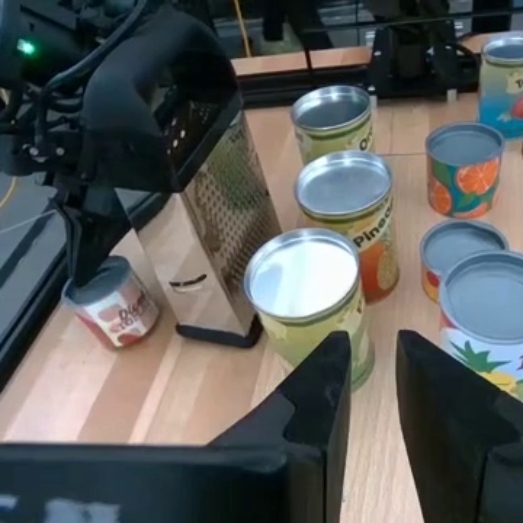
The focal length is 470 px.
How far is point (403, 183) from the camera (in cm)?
47.0
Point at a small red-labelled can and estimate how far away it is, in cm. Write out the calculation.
Pixel: (115, 304)
Opposite edges: (93, 276), (138, 340)
Apparent size = √((138 − 93)² + (340 − 276)²) = 78 px
Physical size ≈ 7.0 cm
Depth = focal length × physical size / apparent size = 470 × 7.0 / 78 = 42.2 cm
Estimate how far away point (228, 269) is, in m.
0.386
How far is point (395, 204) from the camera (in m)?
0.449
